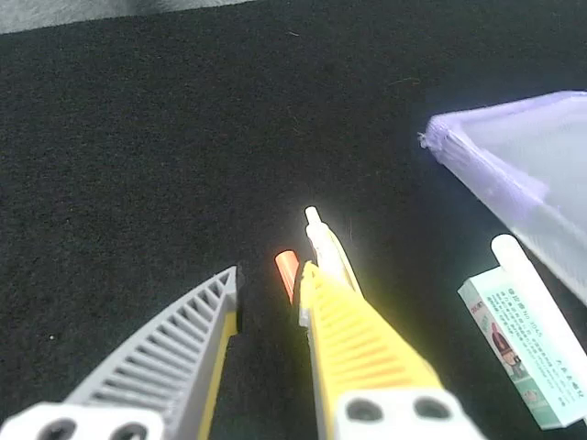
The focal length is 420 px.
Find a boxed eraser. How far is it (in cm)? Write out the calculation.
Pixel: (515, 345)
Edges: (496, 354), (562, 314)
Apparent size = √((562 - 496)² + (354 - 314)²) = 77 px
Actual size ≈ 3.0 cm
Depth = focal length × actual size / apparent size = 420 × 3.0 / 77 = 16.4 cm
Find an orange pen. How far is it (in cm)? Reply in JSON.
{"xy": [286, 268], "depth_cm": 18.6}
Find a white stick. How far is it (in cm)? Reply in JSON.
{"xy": [537, 294], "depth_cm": 17.1}
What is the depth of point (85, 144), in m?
0.231
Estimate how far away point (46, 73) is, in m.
0.261
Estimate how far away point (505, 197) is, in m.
0.206
